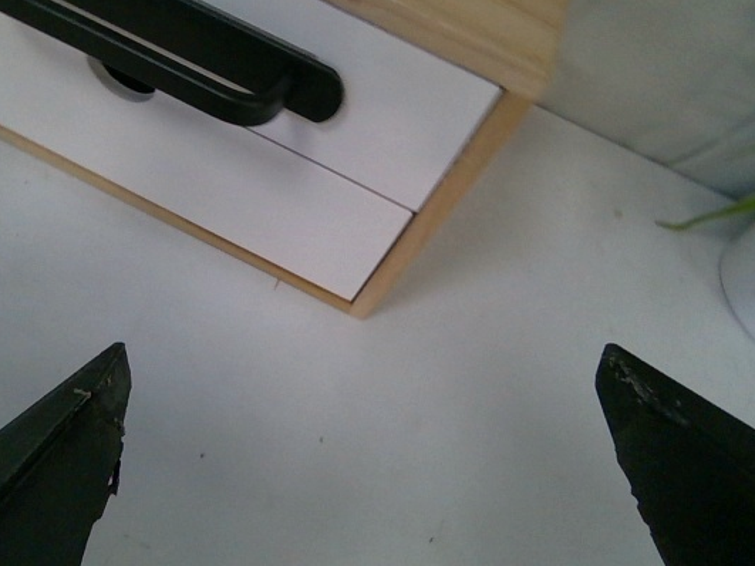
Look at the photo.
How far in front of the end effector tip, along its axis, is the drawer located at (x=228, y=181)? In centimetres, please. Just the number. Answer: 20.6
Estimate how far the drawer located at (x=228, y=181) sits to the left or right of the gripper tips. In centimetres, please. Answer: left: 5.1
